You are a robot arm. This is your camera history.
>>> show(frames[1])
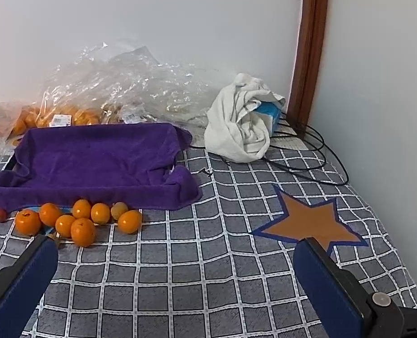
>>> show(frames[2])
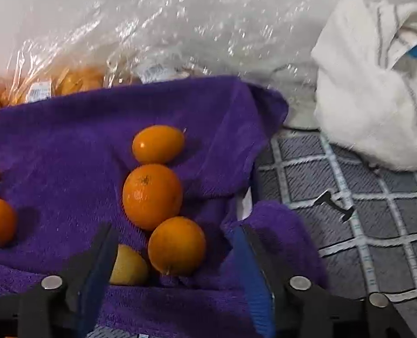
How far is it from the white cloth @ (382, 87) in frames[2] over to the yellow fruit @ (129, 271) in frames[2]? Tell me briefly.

It's about 0.205 meters.

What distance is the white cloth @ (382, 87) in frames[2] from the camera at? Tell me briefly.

0.166 meters, roughly.

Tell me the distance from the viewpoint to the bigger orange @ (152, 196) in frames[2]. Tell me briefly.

The depth is 0.156 meters.

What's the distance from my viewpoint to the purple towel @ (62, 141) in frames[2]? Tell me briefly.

Roughly 0.261 meters.

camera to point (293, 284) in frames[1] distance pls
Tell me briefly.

Point (293, 284) in frames[1] sits about 0.339 meters away.

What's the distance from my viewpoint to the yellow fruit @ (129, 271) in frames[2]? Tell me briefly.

The yellow fruit @ (129, 271) in frames[2] sits about 0.135 meters away.

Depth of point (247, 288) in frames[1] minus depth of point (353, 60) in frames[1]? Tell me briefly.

Something like -0.210 meters.

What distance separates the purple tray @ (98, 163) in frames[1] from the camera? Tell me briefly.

Looks like 0.507 meters.

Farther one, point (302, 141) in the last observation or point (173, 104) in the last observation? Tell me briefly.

Point (173, 104) in the last observation is farther.

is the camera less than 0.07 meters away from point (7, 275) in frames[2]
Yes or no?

No.

